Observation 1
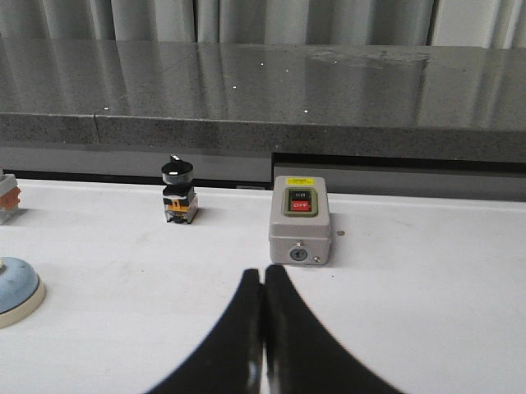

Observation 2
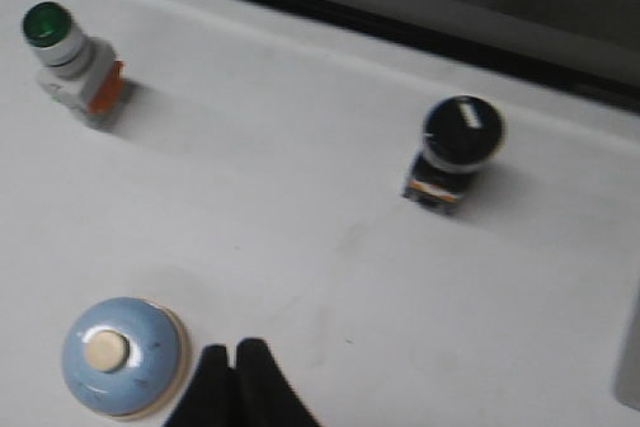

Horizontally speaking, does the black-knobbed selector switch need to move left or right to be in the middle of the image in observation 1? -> right
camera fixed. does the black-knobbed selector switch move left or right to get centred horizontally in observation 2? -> left
